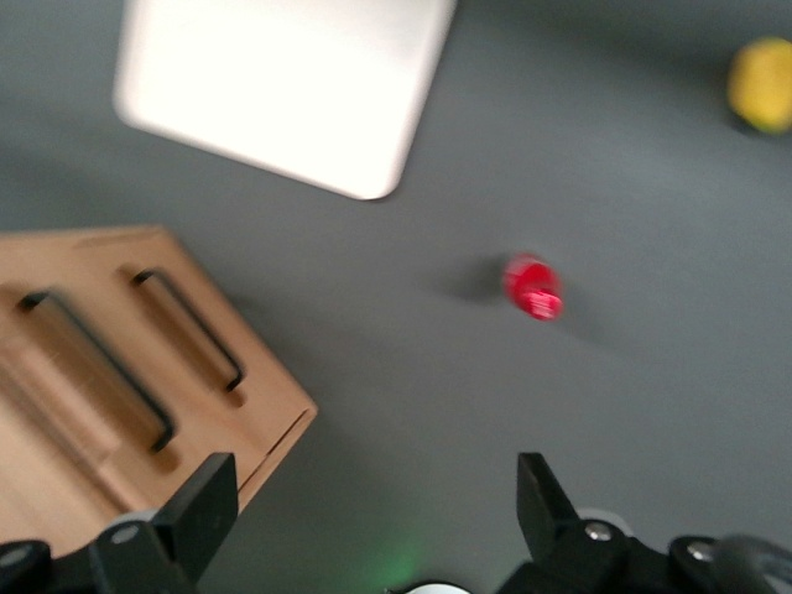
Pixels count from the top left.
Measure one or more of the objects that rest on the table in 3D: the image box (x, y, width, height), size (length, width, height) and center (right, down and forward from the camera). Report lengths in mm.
red bottle: [504, 254, 59, 67], [52, 43, 136], [149, -17, 523] mm

